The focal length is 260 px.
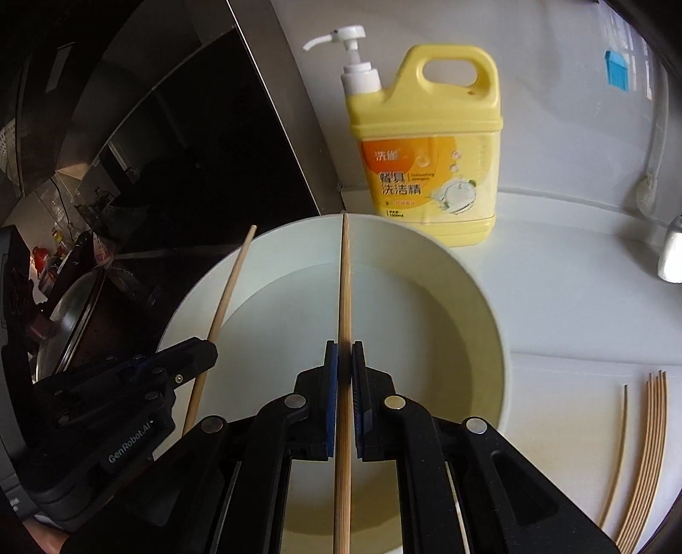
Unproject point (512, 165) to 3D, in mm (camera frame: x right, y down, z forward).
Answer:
(206, -152, 242)

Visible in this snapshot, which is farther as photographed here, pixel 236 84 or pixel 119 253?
pixel 119 253

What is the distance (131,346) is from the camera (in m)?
0.218

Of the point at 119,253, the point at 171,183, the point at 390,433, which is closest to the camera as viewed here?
the point at 390,433

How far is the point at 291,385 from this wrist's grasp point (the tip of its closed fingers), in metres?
0.104

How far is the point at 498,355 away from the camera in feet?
0.434

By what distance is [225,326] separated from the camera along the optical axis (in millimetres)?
273

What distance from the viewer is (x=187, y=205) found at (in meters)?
0.351

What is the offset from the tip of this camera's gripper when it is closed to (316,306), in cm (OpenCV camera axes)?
(-2.6, -2.1, 12.6)

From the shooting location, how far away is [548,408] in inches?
5.73

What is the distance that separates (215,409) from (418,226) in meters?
0.277

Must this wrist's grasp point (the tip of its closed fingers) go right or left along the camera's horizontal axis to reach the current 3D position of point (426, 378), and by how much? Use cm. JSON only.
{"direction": "right", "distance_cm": 6.3}

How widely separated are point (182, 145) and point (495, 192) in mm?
373

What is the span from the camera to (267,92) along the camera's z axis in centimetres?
18.8

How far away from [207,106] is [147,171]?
20.5 cm

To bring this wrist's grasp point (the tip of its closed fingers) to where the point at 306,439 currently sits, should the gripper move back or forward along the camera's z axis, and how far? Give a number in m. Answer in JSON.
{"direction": "back", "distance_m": 0.063}

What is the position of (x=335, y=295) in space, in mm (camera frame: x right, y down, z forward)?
(-7, 4, 257)

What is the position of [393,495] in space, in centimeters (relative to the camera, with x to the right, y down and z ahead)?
(3.5, 14.2, 13.9)

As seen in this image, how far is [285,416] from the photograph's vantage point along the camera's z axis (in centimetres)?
6.9

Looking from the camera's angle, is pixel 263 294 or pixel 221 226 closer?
pixel 263 294

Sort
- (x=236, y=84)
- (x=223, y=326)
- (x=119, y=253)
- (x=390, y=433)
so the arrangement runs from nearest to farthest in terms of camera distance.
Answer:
(x=390, y=433) → (x=236, y=84) → (x=223, y=326) → (x=119, y=253)

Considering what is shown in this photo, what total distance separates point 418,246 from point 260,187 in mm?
201

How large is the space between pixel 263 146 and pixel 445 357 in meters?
0.269

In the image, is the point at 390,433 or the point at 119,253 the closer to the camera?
the point at 390,433

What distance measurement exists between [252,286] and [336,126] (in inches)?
8.71

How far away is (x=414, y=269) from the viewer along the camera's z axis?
0.757 feet

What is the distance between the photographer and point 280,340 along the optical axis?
0.243m
